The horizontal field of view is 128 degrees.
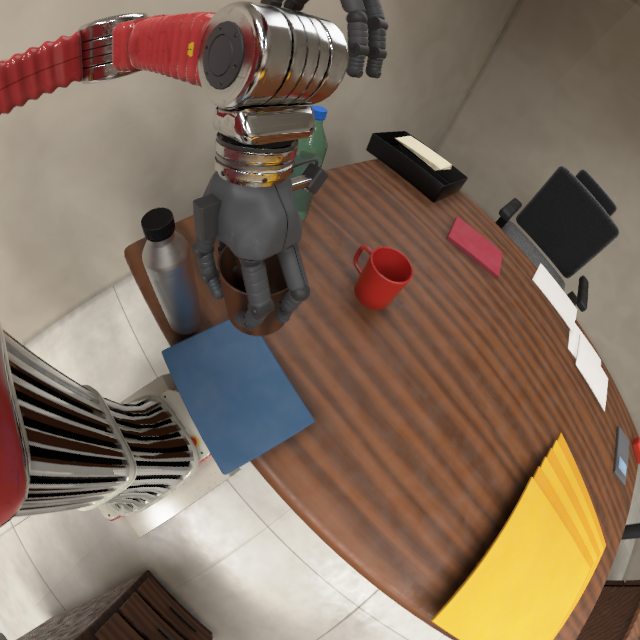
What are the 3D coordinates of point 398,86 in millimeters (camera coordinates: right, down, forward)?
(529, -1574, 1436)

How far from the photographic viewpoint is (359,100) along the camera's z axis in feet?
4.534

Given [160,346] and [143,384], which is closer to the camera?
[143,384]

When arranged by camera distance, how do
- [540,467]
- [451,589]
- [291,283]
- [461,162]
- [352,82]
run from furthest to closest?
[461,162]
[352,82]
[540,467]
[451,589]
[291,283]

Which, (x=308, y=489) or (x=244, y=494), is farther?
(x=244, y=494)

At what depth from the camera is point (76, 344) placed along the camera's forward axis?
106.4cm

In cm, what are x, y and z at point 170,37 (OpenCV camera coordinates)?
(-11.8, -22.3, 12.4)

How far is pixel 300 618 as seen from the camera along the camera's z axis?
0.746 m

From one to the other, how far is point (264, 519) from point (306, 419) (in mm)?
839

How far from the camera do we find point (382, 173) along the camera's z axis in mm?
944

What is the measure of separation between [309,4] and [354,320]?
4.308 ft

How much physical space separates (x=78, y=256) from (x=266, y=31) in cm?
139.3

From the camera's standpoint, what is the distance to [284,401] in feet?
1.536

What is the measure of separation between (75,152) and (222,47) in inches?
42.14

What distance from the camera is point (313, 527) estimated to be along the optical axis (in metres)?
0.400

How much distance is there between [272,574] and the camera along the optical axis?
0.840 meters

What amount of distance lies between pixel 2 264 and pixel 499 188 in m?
3.700

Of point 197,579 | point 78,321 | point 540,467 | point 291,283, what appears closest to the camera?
point 291,283

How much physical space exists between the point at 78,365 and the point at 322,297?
4.149 feet

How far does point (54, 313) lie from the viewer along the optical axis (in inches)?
40.53

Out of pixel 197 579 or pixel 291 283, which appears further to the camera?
pixel 197 579

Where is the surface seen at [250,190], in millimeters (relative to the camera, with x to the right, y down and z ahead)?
(-47, -89, 179)

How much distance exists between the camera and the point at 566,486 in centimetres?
49.3
